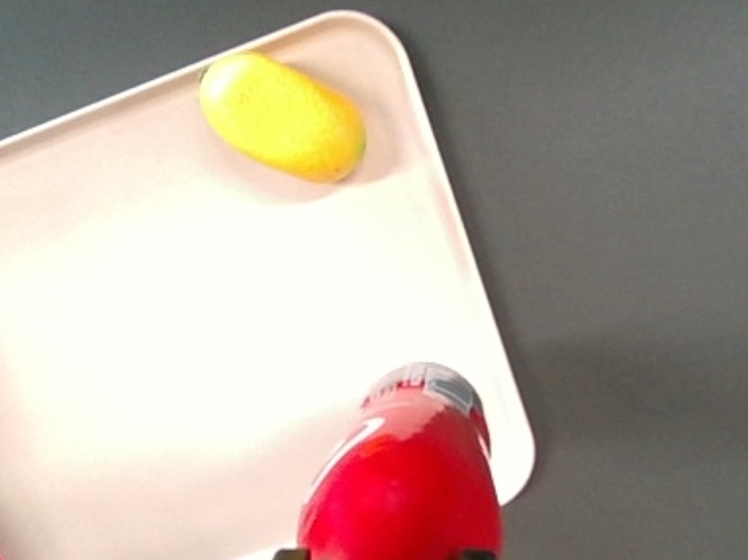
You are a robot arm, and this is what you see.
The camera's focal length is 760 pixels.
**Question:** Is the lemon narrower than a width of 0.8 in? Return a boolean.
**Answer:** False

**Question:** quick depth q: does the bottle need to go farther from the cam or closer to the cam to get to the tray located at column 153, row 322?
**Answer:** Farther

**Question:** With respect to the camera, is the lemon moved farther or closer when it's brought to the bottle?
**Answer:** Closer

**Question:** Going by the photo, to move the lemon to where the bottle is, would you go right or left?
**Answer:** Right

